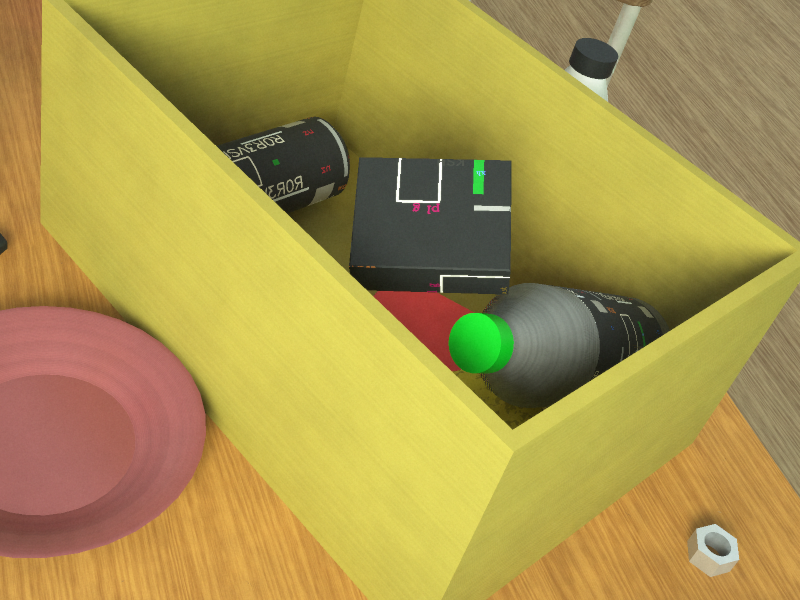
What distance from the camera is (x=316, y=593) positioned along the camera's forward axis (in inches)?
22.38

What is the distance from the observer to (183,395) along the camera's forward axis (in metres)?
0.618

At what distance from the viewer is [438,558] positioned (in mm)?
511

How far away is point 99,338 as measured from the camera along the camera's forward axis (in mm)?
638

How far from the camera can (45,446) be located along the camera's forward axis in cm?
59.0

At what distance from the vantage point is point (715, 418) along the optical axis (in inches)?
29.01

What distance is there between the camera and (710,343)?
1.842 feet

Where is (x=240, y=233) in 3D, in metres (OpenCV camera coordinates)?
(-0.080, -0.033, 0.540)

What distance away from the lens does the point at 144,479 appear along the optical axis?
583mm

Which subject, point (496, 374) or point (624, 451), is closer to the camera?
point (496, 374)

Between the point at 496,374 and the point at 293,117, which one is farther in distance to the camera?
the point at 293,117

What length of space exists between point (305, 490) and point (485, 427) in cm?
16.5

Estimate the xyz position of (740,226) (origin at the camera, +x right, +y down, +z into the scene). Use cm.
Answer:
(19.7, -4.3, 62.1)

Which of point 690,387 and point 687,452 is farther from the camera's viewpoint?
point 687,452

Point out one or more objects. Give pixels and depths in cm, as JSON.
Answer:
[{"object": "bottle", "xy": [550, 340], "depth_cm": 54.9}, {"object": "nut", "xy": [716, 542], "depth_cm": 65.0}]

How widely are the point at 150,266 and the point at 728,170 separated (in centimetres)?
222.7

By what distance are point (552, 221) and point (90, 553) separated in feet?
1.195

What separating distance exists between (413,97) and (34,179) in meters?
0.275
